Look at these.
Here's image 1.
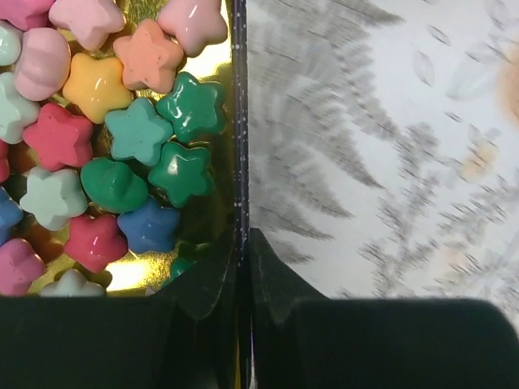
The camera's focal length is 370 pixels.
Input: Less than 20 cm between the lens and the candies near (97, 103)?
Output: Yes.
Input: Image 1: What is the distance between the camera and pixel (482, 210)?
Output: 16.6 cm.
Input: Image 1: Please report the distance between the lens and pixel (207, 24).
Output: 11.7 cm.
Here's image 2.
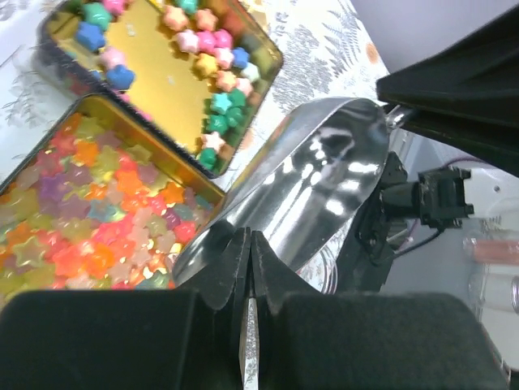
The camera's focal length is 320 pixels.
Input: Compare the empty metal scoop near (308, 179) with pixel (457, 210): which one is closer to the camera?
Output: The empty metal scoop near (308, 179).
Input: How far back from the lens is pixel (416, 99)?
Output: 13.4 cm.
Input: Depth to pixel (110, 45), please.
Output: 27.9 cm.
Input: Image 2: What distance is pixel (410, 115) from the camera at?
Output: 14.3 cm.
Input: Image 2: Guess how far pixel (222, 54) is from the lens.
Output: 33.6 cm.
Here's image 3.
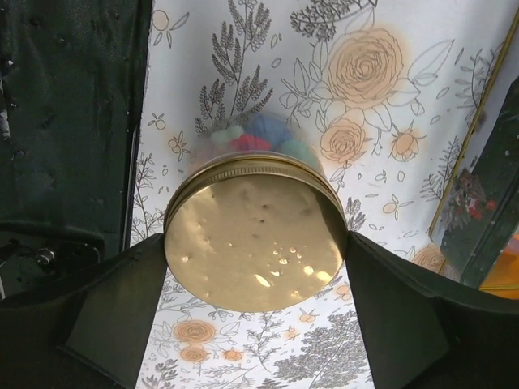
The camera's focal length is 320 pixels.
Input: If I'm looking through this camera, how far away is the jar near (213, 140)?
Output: 17.6 cm.
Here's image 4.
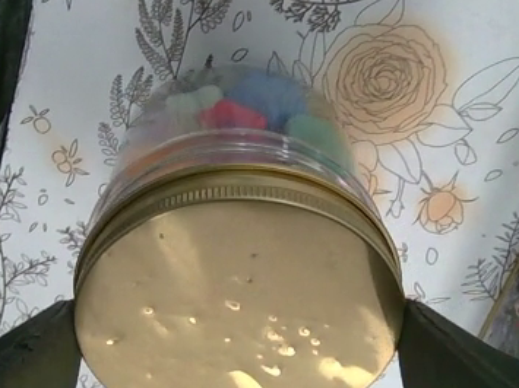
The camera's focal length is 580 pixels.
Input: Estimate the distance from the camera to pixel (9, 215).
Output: 21.4 cm.
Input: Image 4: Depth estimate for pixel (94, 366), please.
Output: 14.1 cm.
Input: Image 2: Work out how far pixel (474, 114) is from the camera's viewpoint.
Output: 11.9 cm.
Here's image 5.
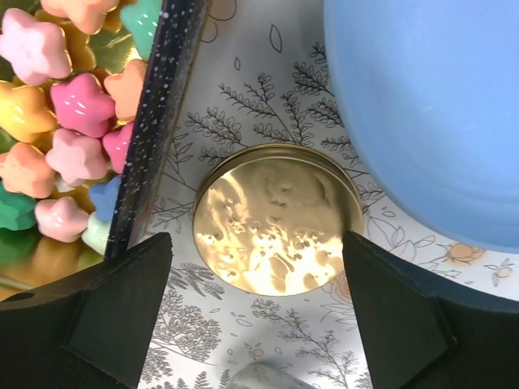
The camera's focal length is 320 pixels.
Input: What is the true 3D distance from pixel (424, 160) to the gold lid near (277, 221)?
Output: 6.8 cm.
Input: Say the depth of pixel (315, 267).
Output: 15.2 cm.
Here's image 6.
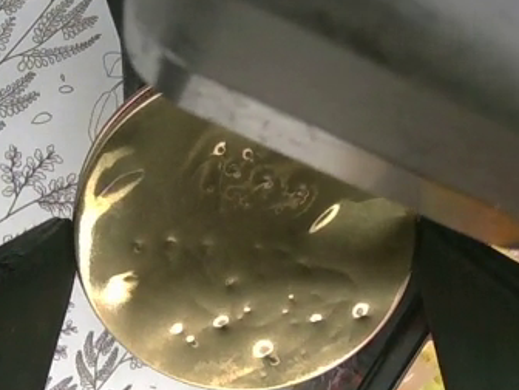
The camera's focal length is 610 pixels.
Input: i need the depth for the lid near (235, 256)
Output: 14.6 cm.
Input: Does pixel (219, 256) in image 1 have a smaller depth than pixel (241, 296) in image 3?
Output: Yes.
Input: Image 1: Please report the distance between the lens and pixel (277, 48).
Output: 14.0 cm.
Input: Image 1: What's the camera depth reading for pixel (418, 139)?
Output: 15.5 cm.
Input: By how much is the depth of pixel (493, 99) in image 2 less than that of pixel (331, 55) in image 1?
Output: 3.2 cm.
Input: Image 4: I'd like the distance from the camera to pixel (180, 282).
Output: 12.9 cm.
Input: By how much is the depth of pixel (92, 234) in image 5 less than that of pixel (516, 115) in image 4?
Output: 4.5 cm.
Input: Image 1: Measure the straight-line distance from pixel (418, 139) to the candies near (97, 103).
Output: 12.6 cm.
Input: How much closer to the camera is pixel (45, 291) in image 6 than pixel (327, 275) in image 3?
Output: 2.2 cm.
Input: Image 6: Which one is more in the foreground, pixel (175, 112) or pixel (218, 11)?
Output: Pixel (218, 11).
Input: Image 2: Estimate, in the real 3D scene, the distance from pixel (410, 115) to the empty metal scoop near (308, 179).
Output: 5.4 cm.
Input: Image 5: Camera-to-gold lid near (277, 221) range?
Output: 14.0 cm.
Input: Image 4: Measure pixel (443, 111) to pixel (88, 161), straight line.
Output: 12.1 cm.
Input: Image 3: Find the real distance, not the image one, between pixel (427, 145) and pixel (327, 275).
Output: 10.7 cm.
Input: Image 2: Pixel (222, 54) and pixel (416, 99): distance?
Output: 25.1 cm.
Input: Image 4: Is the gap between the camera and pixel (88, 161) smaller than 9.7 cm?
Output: No.
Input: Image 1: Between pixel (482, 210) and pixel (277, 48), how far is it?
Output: 11.6 cm.
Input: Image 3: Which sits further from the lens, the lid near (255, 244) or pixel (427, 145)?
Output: Pixel (427, 145).
